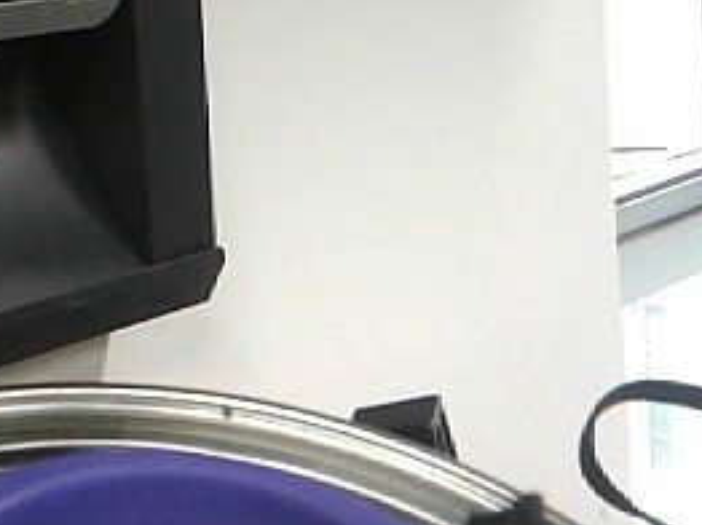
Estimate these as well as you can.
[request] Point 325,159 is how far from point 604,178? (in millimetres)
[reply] They're about 253 millimetres apart.
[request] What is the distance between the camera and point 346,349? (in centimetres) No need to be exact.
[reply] Roughly 70 centimetres from the viewpoint.
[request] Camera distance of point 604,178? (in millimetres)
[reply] Its depth is about 859 millimetres.
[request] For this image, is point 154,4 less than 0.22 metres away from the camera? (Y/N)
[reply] N
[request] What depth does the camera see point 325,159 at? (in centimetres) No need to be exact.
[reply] Close to 67 centimetres.
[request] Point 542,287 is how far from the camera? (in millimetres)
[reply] Roughly 821 millimetres from the viewpoint.
